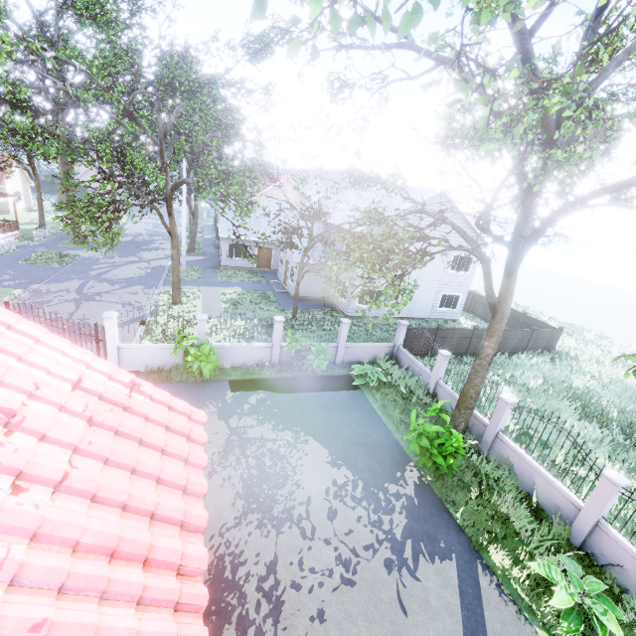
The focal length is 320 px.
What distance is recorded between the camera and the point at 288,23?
7.13ft

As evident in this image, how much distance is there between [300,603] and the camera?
6648mm

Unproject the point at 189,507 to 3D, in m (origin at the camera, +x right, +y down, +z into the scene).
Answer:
(-1.84, 2.71, 4.55)

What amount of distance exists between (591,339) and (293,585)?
3159 centimetres

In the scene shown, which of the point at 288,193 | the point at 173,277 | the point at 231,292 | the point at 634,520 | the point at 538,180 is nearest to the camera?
the point at 538,180

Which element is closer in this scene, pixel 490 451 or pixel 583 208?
pixel 583 208

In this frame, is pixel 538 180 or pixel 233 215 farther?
pixel 233 215

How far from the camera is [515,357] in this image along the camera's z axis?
66.4ft

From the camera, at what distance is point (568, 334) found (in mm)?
27125

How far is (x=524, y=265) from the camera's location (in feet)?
255

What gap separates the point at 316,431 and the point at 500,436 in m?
6.43

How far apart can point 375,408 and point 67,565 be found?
11.7 m

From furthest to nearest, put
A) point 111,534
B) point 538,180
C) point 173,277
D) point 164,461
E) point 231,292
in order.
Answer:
point 231,292 → point 173,277 → point 538,180 → point 164,461 → point 111,534

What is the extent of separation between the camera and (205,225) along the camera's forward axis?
57188 millimetres

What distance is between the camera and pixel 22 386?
13.4ft

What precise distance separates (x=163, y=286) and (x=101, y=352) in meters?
10.2

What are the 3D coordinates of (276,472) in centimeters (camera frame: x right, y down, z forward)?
(-125, 468, 963)

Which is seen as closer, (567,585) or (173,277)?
(567,585)

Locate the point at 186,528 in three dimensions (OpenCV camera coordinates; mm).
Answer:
(-1787, 2853, 4316)

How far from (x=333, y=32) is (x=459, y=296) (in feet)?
82.8

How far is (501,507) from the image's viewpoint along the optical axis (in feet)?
31.1

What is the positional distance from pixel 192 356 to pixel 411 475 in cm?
878

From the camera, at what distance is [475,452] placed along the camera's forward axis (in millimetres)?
11680
